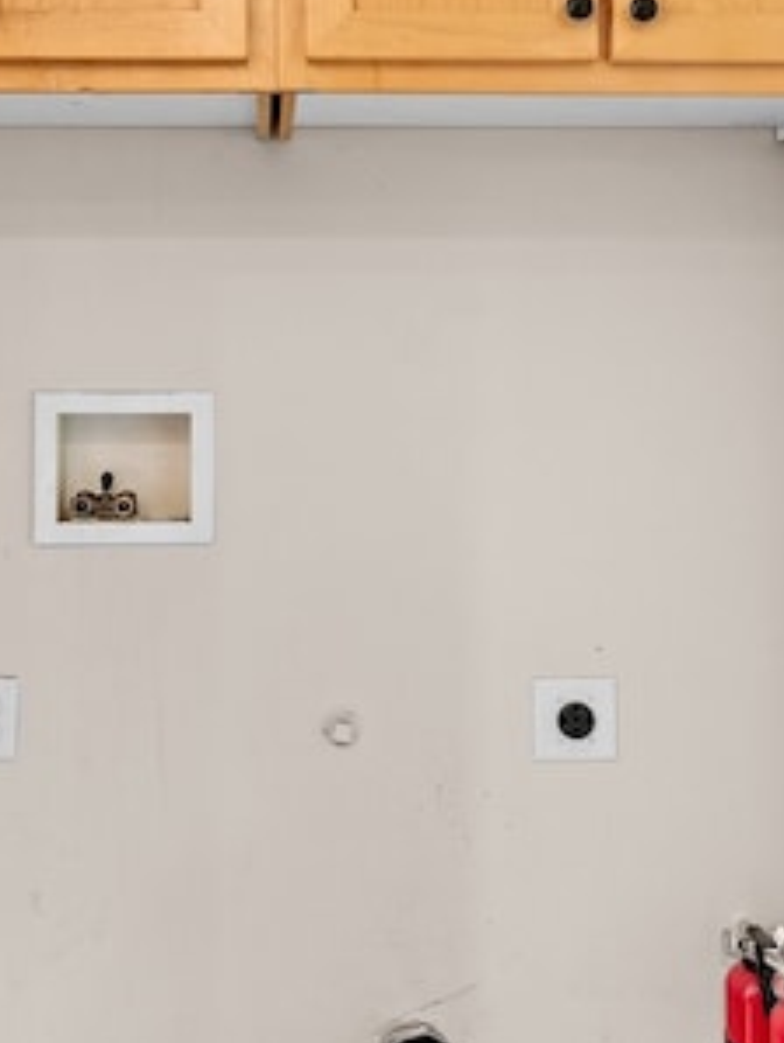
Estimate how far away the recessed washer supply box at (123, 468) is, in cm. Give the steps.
Edge pixels: (31, 468), (215, 468)
Real span ≈ 23.6 cm
Span in the image = 215 - 31 = 184 px
Focal length ≈ 1340 px
Depth = focal length × real span / span in the image = 1340 × 23.6 / 184 = 171.9 cm
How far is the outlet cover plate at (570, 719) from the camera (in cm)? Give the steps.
Edge pixels: (533, 719), (617, 719)
Real span ≈ 10.6 cm
Span in the image = 617 - 533 = 84 px
Depth = focal length × real span / span in the image = 1340 × 10.6 / 84 = 169.1 cm
